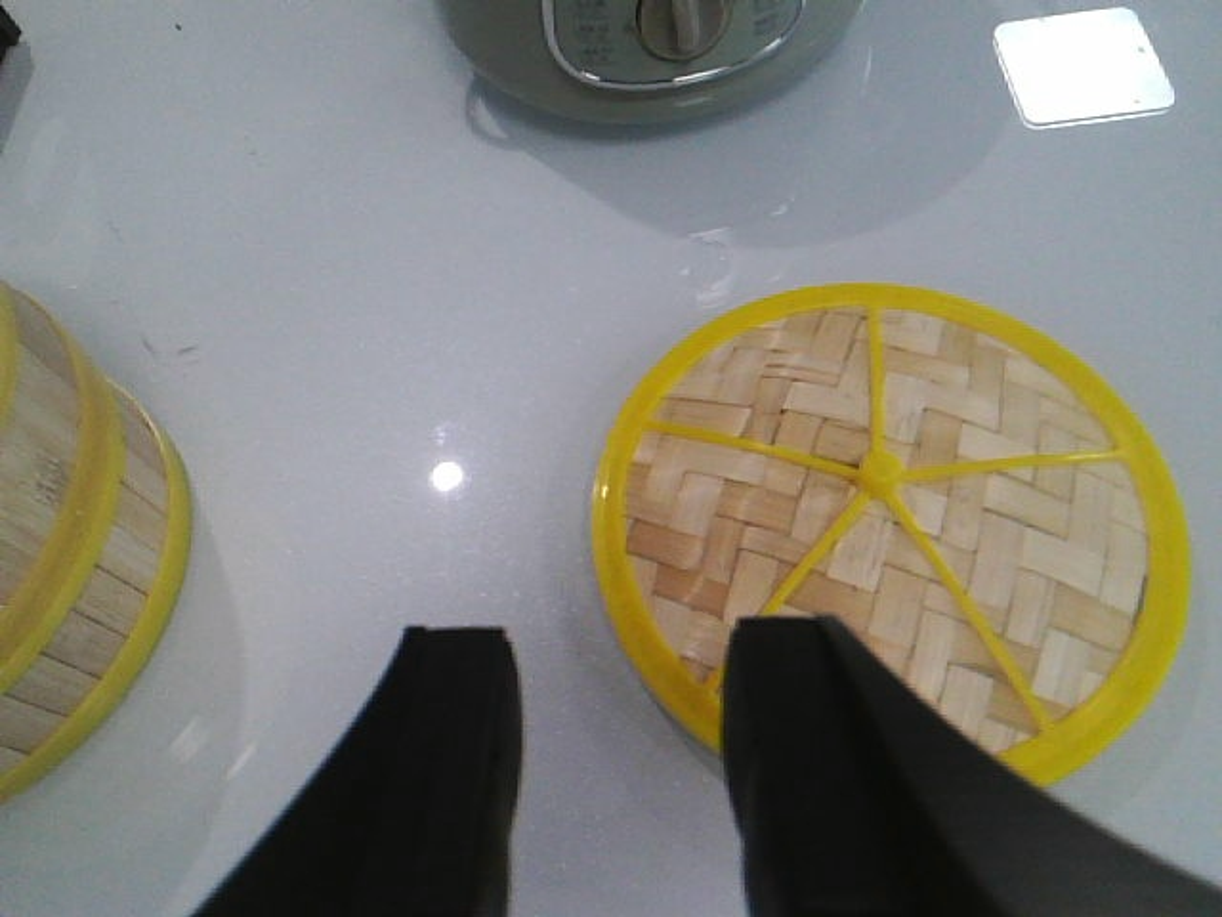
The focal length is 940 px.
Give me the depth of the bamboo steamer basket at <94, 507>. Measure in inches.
14 inches, roughly.

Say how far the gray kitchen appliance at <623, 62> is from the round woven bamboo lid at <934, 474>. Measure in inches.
They're about 9 inches apart.

